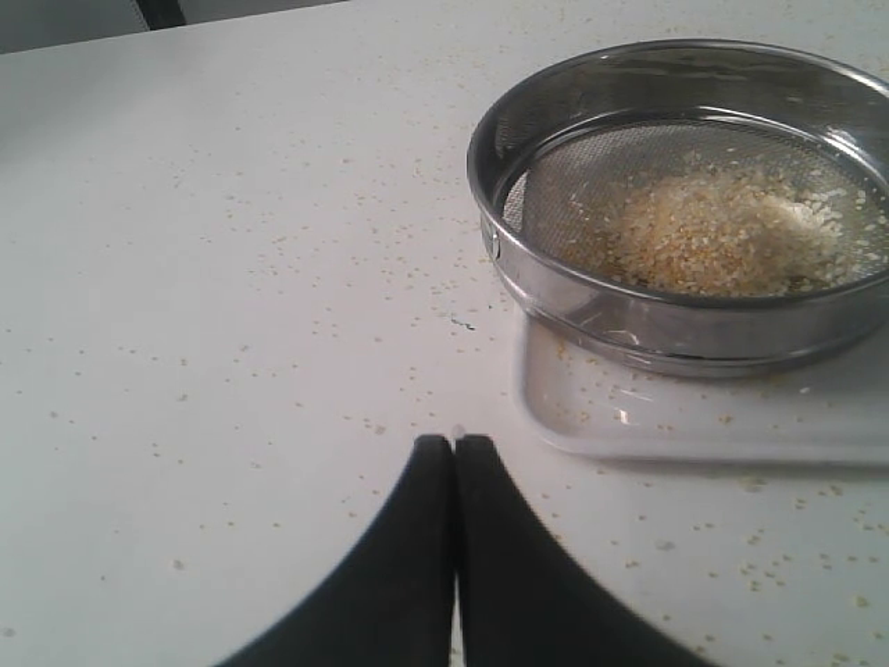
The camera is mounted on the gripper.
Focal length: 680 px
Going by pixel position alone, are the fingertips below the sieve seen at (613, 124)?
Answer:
yes
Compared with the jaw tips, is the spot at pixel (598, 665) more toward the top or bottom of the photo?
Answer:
bottom
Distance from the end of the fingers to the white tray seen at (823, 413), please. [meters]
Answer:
0.203 meters
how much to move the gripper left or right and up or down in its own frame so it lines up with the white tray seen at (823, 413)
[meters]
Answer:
0.143 meters to the right; 0.060 meters down
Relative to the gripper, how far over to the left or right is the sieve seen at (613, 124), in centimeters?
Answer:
9.6 centimeters to the right
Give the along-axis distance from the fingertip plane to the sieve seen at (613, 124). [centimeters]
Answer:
30.3 centimeters
